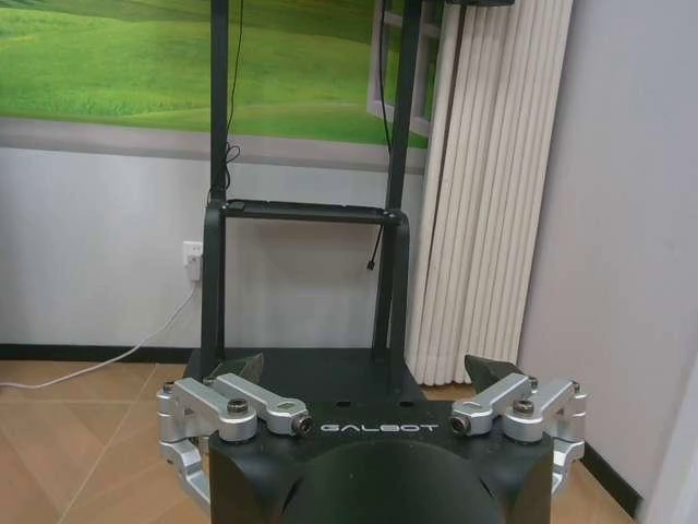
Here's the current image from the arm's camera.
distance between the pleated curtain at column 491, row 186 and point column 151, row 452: 117 cm
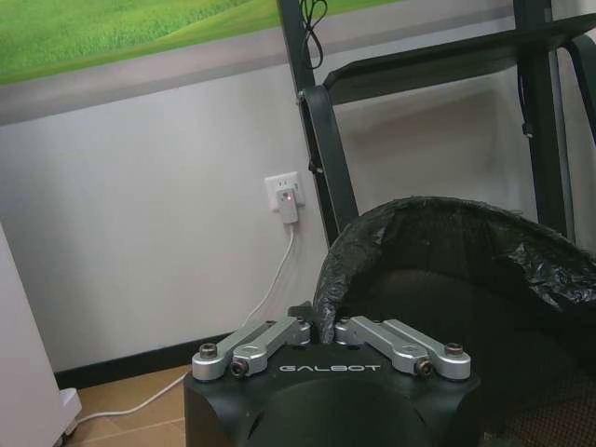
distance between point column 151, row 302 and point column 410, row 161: 75 cm
